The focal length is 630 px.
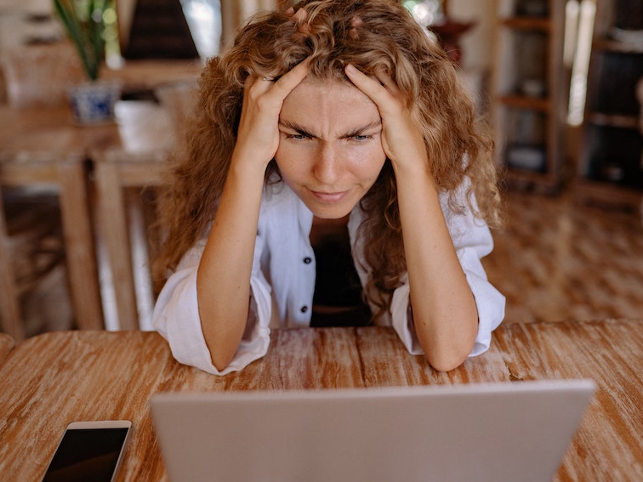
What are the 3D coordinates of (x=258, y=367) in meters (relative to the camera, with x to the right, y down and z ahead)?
(-0.09, 0.17, 0.87)

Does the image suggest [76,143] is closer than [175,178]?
No

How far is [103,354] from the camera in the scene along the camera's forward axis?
2.95 ft

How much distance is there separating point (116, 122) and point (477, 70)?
9.04 ft

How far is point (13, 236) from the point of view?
2105mm

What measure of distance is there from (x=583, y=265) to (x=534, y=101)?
146 cm

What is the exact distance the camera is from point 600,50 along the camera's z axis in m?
3.57

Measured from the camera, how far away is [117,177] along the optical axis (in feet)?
6.59

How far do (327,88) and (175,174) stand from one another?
1.24 ft

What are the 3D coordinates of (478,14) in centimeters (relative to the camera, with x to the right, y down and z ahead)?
(114, -164, 454)

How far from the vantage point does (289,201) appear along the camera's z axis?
1.13 metres

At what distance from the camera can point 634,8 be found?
348cm

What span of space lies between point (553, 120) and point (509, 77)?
0.48 m

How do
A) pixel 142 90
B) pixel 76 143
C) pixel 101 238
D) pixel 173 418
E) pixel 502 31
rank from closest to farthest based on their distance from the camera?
pixel 173 418 → pixel 76 143 → pixel 101 238 → pixel 502 31 → pixel 142 90

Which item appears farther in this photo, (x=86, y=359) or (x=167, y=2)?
(x=167, y=2)

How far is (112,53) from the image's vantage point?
5951 millimetres

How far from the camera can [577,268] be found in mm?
2869

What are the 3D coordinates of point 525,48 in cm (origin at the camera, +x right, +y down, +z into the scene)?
(135, -128, 416)

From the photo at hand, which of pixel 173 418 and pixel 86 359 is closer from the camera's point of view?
pixel 173 418

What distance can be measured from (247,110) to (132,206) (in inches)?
131

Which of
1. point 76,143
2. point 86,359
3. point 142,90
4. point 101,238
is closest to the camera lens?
point 86,359

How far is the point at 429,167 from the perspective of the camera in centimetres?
96

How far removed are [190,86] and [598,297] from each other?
5.88ft
